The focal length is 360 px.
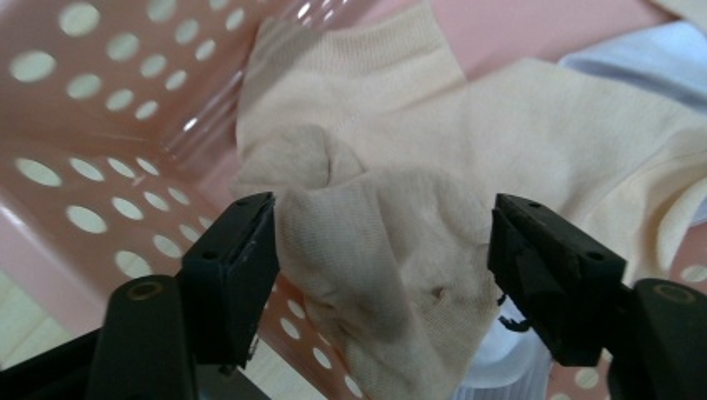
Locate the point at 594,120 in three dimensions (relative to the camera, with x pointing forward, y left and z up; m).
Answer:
(0.132, -0.088, 0.029)

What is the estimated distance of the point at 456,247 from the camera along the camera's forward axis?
0.464 feet

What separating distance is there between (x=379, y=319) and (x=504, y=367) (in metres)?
0.074

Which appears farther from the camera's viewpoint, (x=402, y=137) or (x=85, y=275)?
(x=402, y=137)

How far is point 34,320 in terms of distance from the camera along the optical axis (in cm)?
15.6

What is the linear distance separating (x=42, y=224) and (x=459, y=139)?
129 mm

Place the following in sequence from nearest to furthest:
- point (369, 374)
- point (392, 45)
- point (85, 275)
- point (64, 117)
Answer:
point (85, 275) → point (64, 117) → point (369, 374) → point (392, 45)

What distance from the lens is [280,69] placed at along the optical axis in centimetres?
14.0

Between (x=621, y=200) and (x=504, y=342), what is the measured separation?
0.073 m

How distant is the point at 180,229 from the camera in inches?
4.55

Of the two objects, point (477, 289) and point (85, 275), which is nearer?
point (85, 275)

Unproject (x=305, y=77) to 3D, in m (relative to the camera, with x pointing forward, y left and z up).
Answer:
(0.142, 0.019, 0.048)

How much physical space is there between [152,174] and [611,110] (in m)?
0.166

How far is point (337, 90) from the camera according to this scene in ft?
0.475

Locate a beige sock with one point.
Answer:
[392,250]

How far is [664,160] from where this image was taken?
135mm

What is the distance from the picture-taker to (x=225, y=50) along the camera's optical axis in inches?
5.40

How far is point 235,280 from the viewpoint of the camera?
6.8 cm
